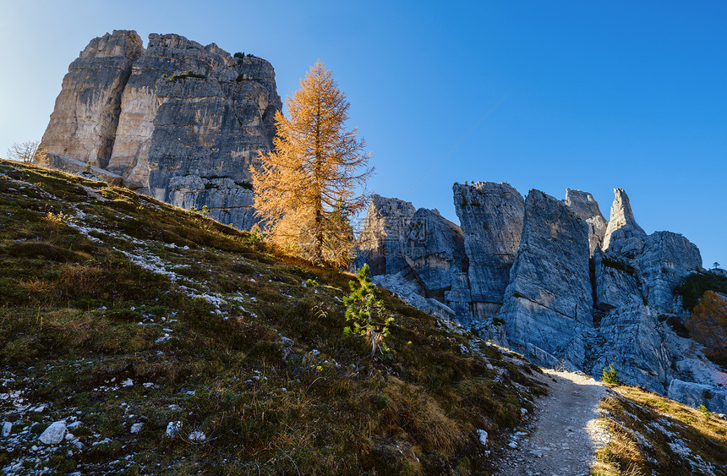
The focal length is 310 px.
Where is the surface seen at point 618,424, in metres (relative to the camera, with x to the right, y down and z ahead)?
(8.71, 6.35, 10.70)

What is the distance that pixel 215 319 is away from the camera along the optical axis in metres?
8.59

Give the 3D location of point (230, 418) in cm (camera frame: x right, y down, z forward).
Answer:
(-228, 308, 536)

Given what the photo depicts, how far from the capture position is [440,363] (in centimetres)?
1277

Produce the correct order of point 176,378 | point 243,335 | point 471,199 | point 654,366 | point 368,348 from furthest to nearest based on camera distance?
1. point 471,199
2. point 654,366
3. point 368,348
4. point 243,335
5. point 176,378

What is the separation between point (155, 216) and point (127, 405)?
1708cm

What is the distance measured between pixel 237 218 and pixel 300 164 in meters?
58.3

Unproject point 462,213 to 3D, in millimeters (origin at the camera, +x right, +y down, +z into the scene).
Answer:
(24763, -6112, 78125)

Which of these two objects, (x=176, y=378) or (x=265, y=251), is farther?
(x=265, y=251)

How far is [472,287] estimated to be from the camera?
72.0 meters

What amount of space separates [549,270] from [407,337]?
59.5 meters

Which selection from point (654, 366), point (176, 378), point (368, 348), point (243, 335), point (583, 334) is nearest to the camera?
point (176, 378)

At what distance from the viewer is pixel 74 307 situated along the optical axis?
7.59 metres

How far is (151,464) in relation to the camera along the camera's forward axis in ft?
14.0

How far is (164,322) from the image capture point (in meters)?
7.91

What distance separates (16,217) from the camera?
1209cm

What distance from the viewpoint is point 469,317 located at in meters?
69.1

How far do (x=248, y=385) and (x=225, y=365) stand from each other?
3.02 ft

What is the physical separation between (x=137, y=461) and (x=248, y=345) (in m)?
3.97

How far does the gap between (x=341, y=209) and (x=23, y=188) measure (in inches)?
653

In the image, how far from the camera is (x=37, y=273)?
8359 mm

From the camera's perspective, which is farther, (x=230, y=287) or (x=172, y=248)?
(x=172, y=248)

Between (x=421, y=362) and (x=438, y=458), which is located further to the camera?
(x=421, y=362)
